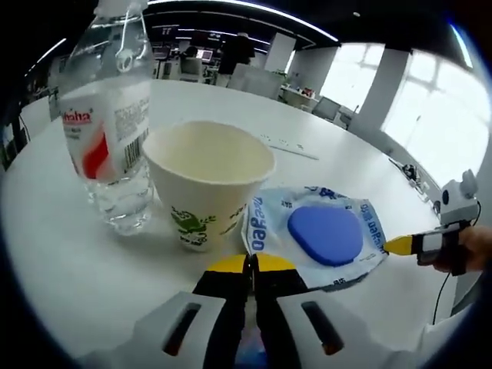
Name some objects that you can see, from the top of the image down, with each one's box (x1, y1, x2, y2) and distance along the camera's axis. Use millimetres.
computer monitor: [197, 49, 213, 62], 2290 mm
office chair: [180, 58, 203, 83], 1891 mm
office chair: [228, 64, 284, 100], 1214 mm
office chair: [312, 97, 351, 130], 2395 mm
white paper cup: [143, 121, 275, 251], 119 mm
blue oval case: [288, 206, 363, 267], 149 mm

